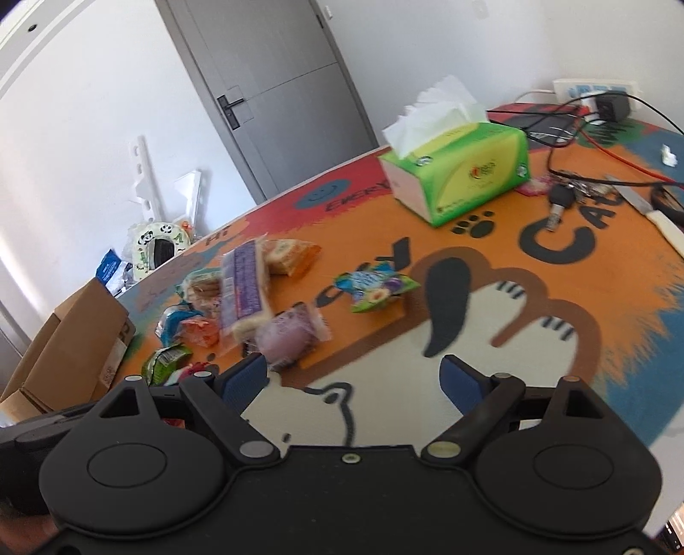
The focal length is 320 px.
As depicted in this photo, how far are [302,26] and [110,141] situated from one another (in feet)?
4.408

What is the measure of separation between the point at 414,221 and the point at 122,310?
378mm

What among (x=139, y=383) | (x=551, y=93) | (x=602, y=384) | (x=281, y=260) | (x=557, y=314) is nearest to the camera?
(x=139, y=383)

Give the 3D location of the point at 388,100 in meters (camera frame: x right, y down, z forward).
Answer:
(0.181, -0.877, 1.361)

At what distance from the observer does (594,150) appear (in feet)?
0.940

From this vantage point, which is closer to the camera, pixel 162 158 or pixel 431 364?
pixel 431 364

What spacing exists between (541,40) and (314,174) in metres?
1.601

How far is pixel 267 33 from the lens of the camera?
1.386 metres

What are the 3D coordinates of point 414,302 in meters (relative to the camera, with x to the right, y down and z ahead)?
(0.044, 0.014, 0.221)

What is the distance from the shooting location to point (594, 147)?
0.293 meters

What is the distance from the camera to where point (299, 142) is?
1776mm

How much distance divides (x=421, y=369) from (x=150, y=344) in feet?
1.063

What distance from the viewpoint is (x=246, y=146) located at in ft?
5.564

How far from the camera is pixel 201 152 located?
1630mm

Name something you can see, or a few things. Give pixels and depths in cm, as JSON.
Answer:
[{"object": "purple bun", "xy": [288, 337], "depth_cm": 20.7}]

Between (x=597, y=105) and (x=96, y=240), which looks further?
(x=96, y=240)

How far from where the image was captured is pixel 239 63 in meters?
1.439

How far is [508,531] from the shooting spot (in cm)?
3.3
